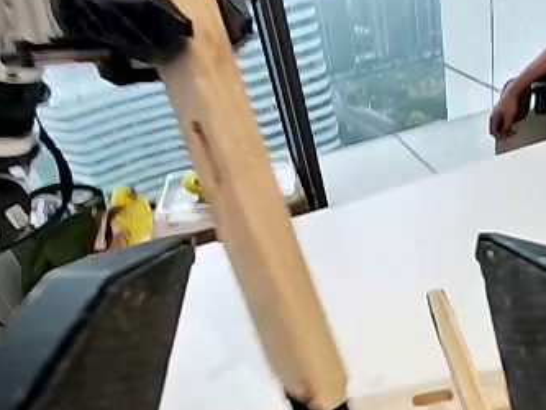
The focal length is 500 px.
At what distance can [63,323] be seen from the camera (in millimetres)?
67

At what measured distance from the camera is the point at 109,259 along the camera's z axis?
8.4cm

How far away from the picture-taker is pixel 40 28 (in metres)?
0.30

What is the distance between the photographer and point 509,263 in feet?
0.27

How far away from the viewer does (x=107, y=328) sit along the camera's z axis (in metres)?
0.07

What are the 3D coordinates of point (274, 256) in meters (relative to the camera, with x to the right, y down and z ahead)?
(0.001, 0.021, 0.199)

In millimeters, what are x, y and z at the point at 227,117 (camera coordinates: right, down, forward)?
(-17, -34, 198)

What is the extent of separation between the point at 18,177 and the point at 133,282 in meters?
0.34

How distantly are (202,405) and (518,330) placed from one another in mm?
395

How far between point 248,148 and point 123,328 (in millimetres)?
132

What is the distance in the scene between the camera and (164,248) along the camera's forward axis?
9.2 centimetres

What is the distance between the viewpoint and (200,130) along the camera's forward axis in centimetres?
20.7

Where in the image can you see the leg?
[463, 369]

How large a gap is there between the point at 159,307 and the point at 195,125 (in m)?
0.13

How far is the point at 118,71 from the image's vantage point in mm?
249
